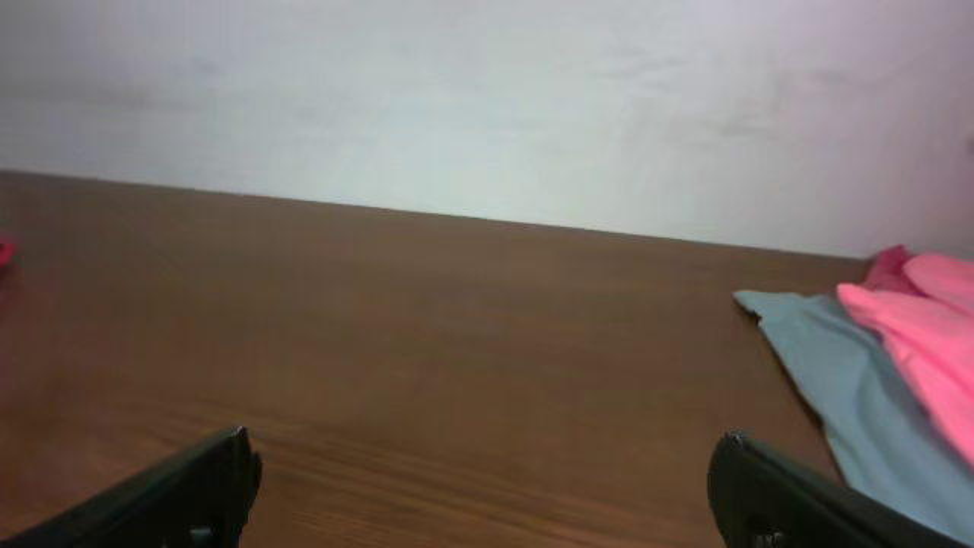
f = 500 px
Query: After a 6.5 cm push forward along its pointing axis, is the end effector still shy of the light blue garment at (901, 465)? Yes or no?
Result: yes
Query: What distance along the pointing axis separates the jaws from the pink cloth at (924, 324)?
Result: approx. 25.4 cm
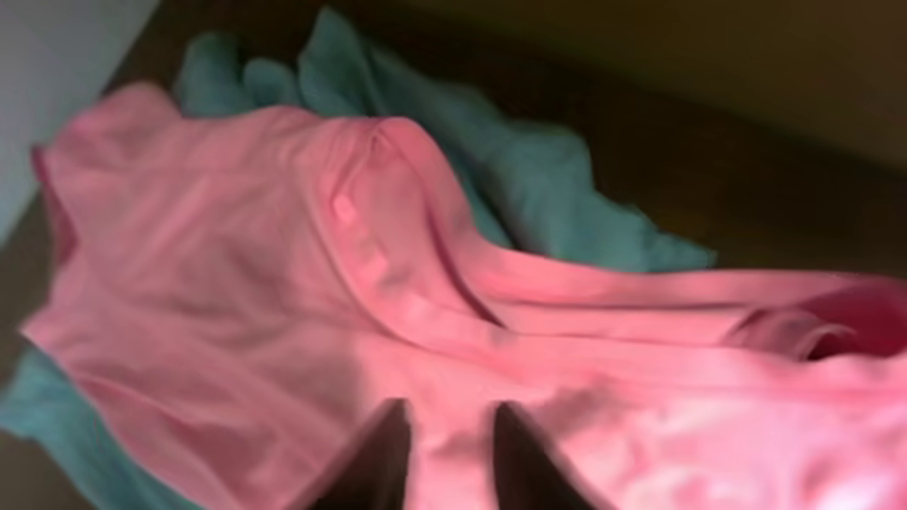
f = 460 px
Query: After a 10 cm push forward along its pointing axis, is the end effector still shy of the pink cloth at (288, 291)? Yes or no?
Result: yes
